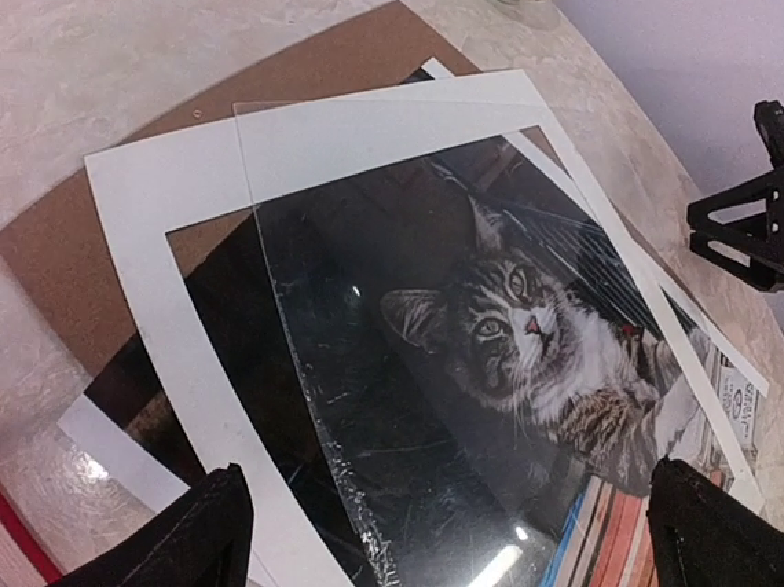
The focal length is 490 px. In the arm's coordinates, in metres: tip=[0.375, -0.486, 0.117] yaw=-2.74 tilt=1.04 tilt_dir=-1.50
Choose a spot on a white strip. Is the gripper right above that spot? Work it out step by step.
White strip: at (127, 462)
Where the gripper would land: (323, 497)
Error right in the image ~ -0.077 m
Error up in the image ~ 0.003 m
Image right, in the arm's axes = (cos(yaw), sin(yaw)) = (cos(-2.74), sin(-2.74)) = (-0.920, -0.391)
Image up, in the arm's axes = (-sin(yaw), cos(yaw)) = (0.391, -0.920)
Move = error right * image right + error up * image up = -0.077 * (-0.920, -0.391) + 0.003 * (0.391, -0.920) = (0.072, 0.027) m
New position = tip + move = (0.375, -0.486) + (0.072, 0.027) = (0.447, -0.459) m
Length of the move = sqrt(0.072**2 + 0.027**2) = 0.077 m
Lined up (within 0.02 m)? 0.077 >= 0.02, so no
